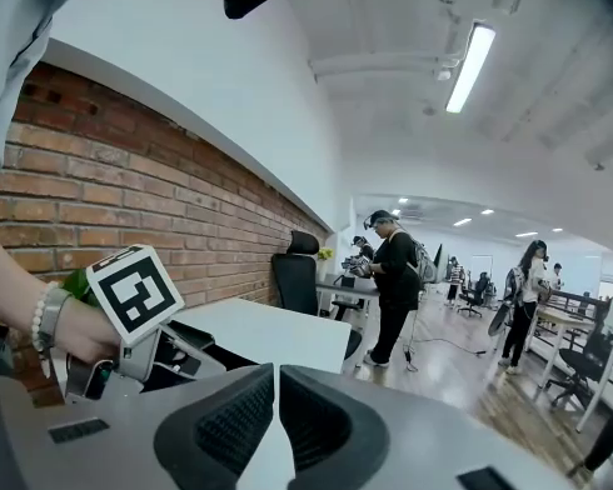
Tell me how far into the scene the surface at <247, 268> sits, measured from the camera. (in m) 1.091 m
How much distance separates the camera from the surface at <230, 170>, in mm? 886 mm
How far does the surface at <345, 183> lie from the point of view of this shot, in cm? 342.2 cm
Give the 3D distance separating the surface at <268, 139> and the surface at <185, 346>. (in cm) 105.0 cm
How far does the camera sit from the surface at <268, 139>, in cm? 95.3 cm
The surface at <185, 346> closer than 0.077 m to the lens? no
